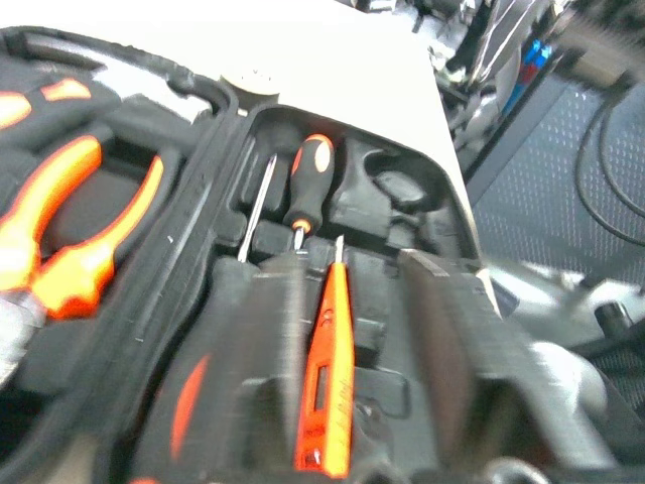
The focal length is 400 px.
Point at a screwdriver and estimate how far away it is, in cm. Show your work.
Position in the image: (312, 170)
Opposite edges: (290, 188), (326, 196)
Size in pixels = √((326 - 290)² + (196 - 188)²) = 37 px
True size ≈ 2.0 cm
Depth = focal length · true size / size in pixels = 400 · 2.0 / 37 = 21.6 cm
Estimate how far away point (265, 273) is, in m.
0.111
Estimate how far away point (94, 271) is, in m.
0.139
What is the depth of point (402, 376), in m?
0.169
